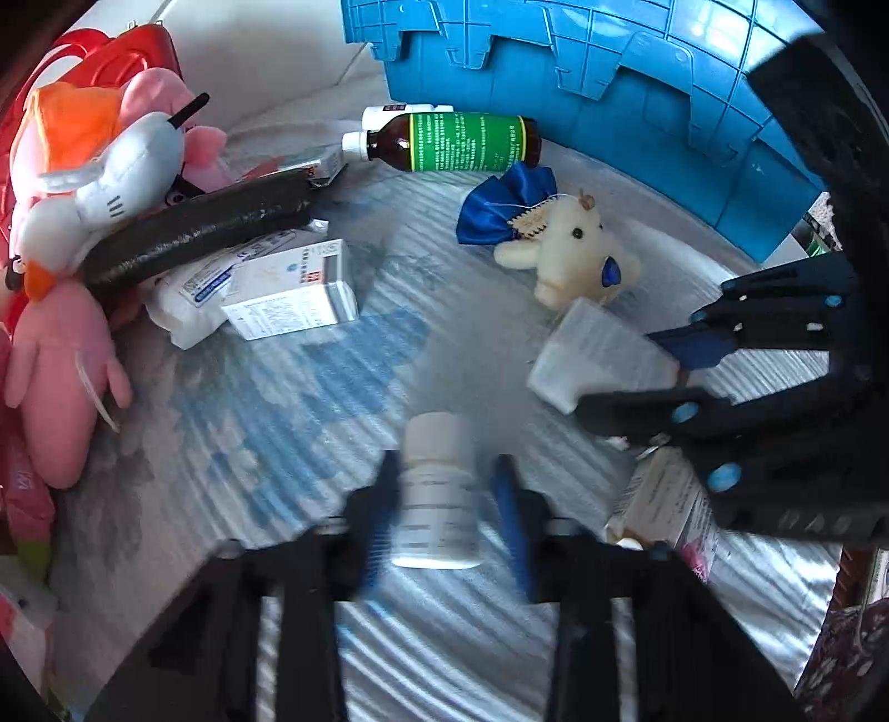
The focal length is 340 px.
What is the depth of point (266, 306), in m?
0.14
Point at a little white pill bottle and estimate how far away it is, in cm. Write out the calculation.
Pixel: (439, 489)
Opposite edges: (400, 490), (480, 490)
Span in the image = 480 - 400 = 80 px
True span ≈ 2.6 cm
Depth = focal length * true span / span in the image = 340 * 2.6 / 80 = 11.1 cm
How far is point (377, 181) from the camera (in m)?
0.23
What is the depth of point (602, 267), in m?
0.14
